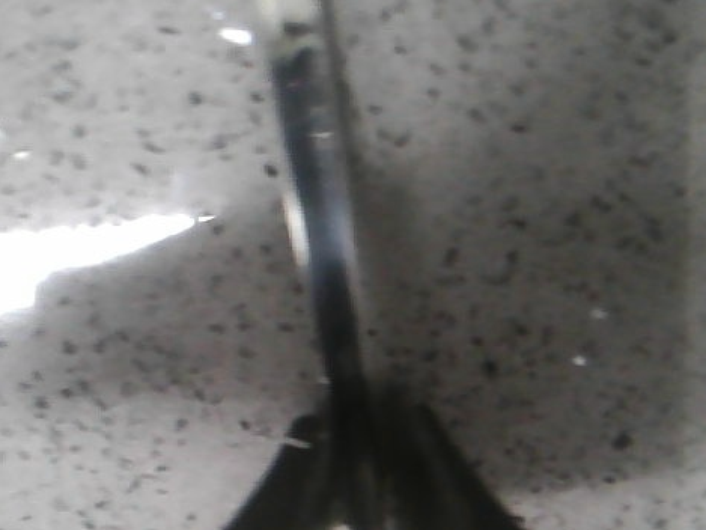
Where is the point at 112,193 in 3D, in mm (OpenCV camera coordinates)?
(-36, -11, 110)

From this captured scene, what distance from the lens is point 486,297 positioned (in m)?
0.117

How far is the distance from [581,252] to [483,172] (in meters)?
0.020

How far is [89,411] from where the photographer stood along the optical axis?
4.76 inches

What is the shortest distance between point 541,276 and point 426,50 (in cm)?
3.9

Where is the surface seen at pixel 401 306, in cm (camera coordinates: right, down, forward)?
(0.8, 0.7, 11.7)

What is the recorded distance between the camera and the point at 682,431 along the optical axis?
0.412ft

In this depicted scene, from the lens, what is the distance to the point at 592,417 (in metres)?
0.124

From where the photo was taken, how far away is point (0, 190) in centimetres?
10.9

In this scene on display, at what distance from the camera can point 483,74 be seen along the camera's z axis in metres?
0.106

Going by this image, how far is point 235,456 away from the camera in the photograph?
12.4 cm

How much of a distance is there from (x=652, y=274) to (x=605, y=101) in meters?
0.028

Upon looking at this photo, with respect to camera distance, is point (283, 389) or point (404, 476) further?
point (283, 389)

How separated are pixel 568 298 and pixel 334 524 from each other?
52 millimetres

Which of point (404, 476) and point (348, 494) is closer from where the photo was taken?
point (404, 476)

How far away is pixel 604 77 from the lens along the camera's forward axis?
0.351 ft

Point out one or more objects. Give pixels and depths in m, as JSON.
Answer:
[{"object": "slim shiny metal handle", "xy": [313, 181], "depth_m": 0.110}, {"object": "grey speckled tabletop", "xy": [629, 152], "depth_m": 0.111}]
